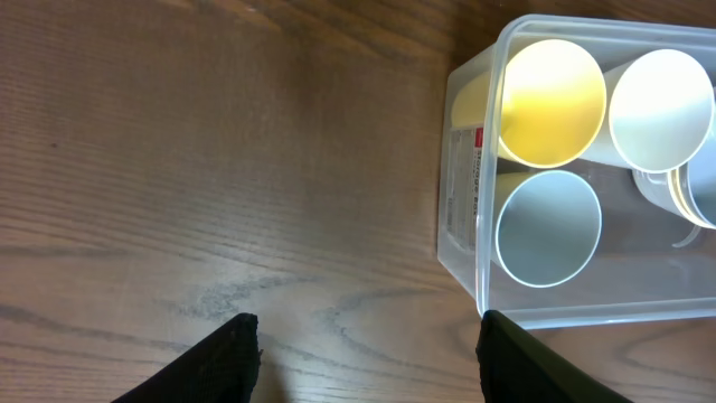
<question>The gripper tips — how far from the round yellow cup at (555, 91), in mm?</question>
<answer>234</answer>
<question>The container at (647, 278) — left of the gripper or not? Return a boolean.</question>
<answer>False</answer>
<question>Sideways distance, fingertips to the white cup at (548, 211), in mm? Positive means right.</question>
<answer>140</answer>
<question>I need the approach-axis distance from the fingertips to the white cup at (548, 211). I need it in mm.</question>
<answer>170</answer>
<question>What's the approach distance from the fingertips to the container at (647, 278), in mm?</question>
<answer>224</answer>
